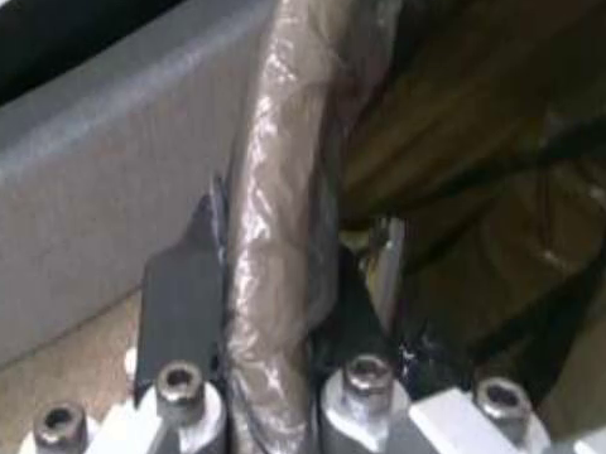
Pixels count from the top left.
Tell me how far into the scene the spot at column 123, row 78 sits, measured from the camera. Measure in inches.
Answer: 16.7 inches
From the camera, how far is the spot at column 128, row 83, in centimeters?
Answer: 42.5 centimeters
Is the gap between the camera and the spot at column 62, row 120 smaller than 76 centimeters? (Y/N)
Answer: Y
